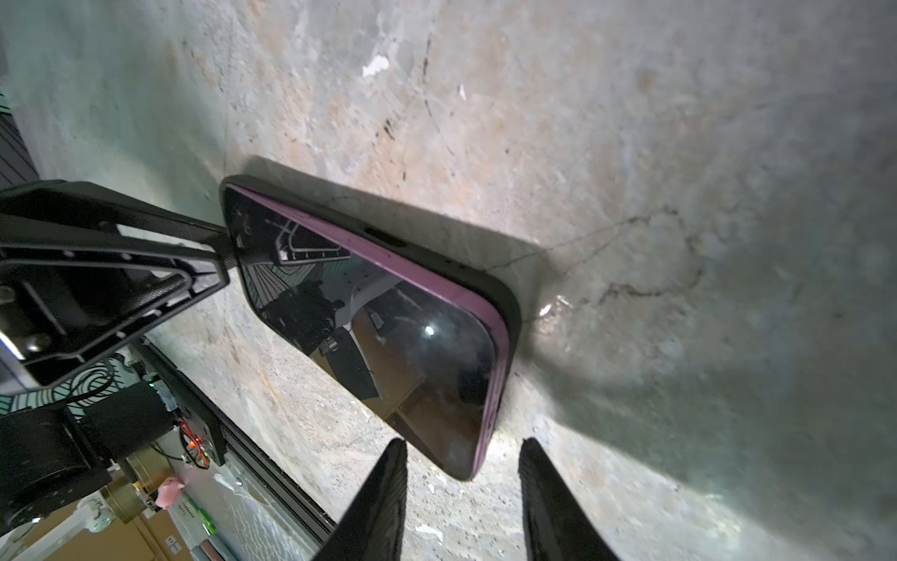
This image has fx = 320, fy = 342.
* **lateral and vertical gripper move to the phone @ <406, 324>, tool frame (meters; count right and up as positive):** -0.017, 0.027
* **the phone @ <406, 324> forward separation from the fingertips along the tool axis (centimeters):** 2.5
